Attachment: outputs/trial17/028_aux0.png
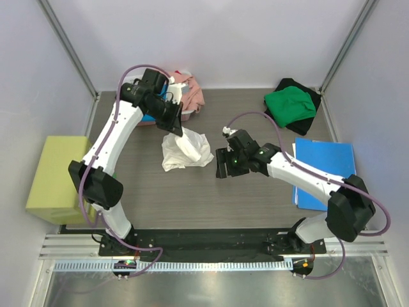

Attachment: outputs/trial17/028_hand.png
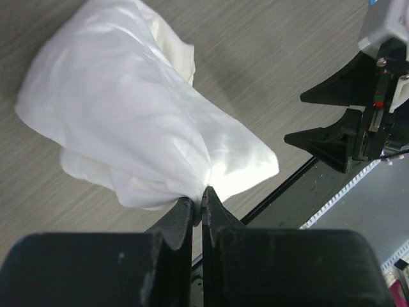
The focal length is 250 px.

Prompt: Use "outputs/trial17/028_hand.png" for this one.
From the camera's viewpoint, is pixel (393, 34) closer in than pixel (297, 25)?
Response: Yes

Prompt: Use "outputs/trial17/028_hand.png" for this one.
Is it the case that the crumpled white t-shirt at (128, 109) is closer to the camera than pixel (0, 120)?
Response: Yes

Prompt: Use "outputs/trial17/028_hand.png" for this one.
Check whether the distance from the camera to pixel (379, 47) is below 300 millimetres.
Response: Yes

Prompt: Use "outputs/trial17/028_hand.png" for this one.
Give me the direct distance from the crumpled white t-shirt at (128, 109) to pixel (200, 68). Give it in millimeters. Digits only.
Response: 222

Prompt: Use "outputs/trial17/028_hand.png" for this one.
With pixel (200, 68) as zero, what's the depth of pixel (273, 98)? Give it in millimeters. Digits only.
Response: 60

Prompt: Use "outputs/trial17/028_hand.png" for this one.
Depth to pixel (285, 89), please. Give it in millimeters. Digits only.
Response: 427

